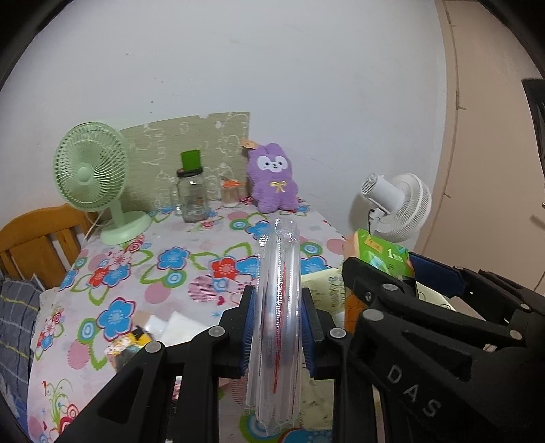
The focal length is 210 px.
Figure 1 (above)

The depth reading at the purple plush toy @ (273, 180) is 56.7 cm.
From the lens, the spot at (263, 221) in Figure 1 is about 54.2 cm away.
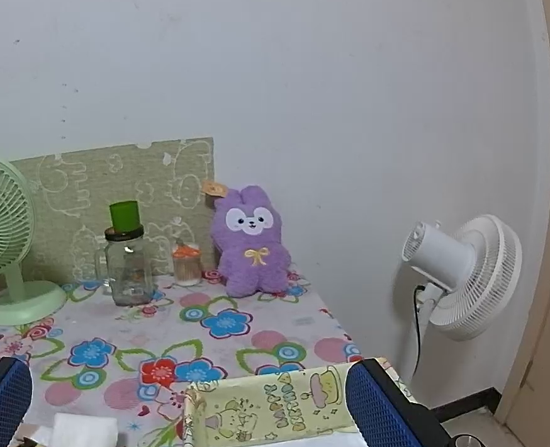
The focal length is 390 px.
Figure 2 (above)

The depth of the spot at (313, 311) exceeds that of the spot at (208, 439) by 32.6 cm.
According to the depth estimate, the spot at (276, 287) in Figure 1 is 9.2 cm from the camera.
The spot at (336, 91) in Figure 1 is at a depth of 58.6 cm.
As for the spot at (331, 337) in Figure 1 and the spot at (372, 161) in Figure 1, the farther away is the spot at (372, 161) in Figure 1.
